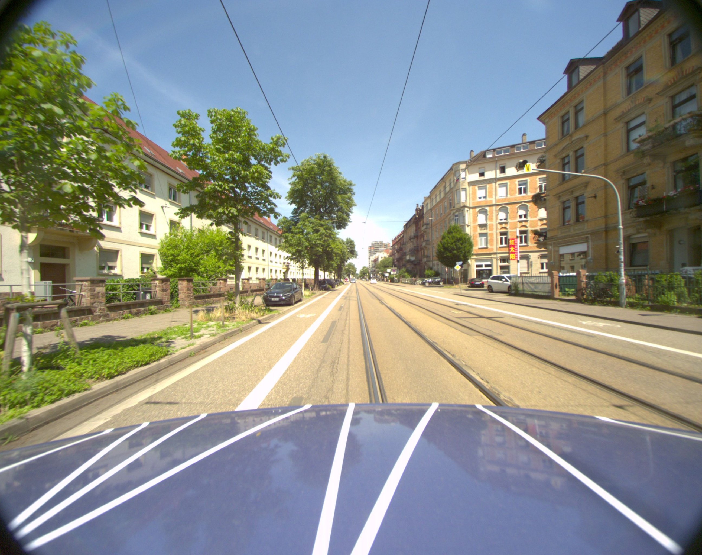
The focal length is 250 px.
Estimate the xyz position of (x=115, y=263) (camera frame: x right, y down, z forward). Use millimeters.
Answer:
(-14698, -1031, 15296)

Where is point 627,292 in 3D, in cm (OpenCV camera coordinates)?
(1149, 51, 1031)

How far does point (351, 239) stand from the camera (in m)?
70.3

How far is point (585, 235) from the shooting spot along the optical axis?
18.3 meters

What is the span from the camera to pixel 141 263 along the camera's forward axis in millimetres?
17205

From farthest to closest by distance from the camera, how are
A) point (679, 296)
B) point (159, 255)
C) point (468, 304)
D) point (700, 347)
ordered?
point (159, 255)
point (468, 304)
point (679, 296)
point (700, 347)

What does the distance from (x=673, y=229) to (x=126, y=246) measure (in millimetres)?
32086

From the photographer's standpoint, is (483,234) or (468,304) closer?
(468,304)

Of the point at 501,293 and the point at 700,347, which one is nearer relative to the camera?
the point at 700,347

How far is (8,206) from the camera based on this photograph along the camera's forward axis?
3404mm

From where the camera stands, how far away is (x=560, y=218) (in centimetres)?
2057

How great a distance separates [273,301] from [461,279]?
35.8 metres

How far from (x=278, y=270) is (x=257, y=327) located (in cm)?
3962

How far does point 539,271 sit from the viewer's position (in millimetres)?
36409

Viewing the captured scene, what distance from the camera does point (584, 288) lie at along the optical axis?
1204cm

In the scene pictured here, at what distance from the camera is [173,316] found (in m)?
10.8

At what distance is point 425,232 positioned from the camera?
192 ft

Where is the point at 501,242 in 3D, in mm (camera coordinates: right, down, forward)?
(25925, -6520, 42877)

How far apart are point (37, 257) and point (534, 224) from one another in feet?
161

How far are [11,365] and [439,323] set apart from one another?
404 inches

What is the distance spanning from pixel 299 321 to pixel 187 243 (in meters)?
12.9

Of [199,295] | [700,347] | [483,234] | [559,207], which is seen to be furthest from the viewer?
[483,234]

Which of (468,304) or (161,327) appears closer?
(161,327)
